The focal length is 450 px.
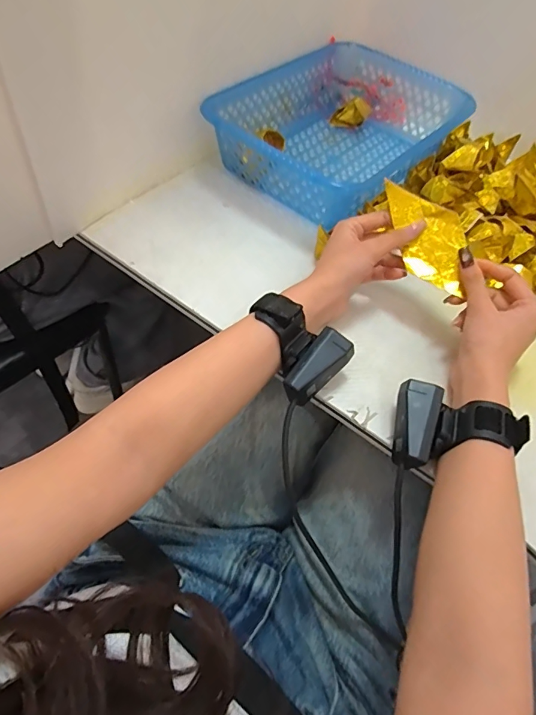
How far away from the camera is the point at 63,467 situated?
0.265 m

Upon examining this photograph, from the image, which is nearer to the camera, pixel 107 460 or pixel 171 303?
pixel 107 460

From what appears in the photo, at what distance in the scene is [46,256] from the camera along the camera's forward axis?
66.8cm

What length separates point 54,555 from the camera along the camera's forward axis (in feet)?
0.797

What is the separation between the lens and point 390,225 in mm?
448

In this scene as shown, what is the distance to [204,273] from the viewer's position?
1.587 feet

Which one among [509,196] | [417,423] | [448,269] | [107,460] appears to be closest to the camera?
[107,460]

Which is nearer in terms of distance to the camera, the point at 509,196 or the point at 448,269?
the point at 448,269

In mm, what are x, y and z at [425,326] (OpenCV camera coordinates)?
(167, -33, 471)

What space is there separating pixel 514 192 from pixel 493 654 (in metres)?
0.555

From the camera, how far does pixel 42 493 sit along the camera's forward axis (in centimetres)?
24.7

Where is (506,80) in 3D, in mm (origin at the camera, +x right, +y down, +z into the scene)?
(360, -418, 672)

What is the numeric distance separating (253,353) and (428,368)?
189 mm

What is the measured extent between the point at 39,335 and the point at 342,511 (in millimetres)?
603

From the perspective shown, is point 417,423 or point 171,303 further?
point 171,303

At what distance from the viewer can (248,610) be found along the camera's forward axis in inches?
15.18

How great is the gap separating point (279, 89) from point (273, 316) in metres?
0.408

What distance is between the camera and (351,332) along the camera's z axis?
450mm

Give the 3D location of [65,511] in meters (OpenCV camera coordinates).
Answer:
(-0.113, 0.086, 0.248)

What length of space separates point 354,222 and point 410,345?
0.450 ft

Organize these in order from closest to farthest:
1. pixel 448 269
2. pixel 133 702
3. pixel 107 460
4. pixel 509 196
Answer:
1. pixel 133 702
2. pixel 107 460
3. pixel 448 269
4. pixel 509 196

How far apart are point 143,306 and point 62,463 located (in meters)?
0.723

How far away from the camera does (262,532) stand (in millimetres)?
472
